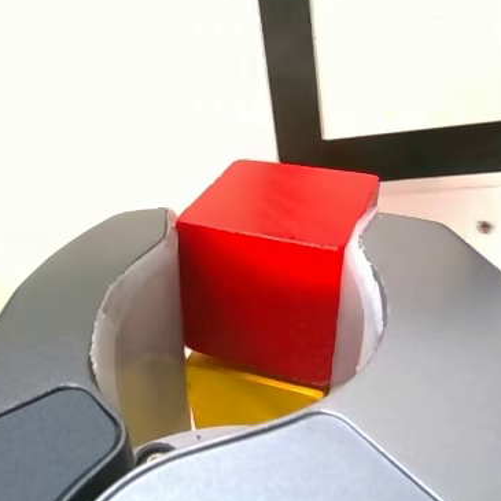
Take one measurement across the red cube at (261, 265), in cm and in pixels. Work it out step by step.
Physical span ≈ 5.2 cm
Opposite edges: (236, 363), (288, 165)
Span in the image = √((288 - 236)² + (363 - 165)²) = 205 px
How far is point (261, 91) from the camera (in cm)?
19.8
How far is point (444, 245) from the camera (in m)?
0.091
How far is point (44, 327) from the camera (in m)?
0.086
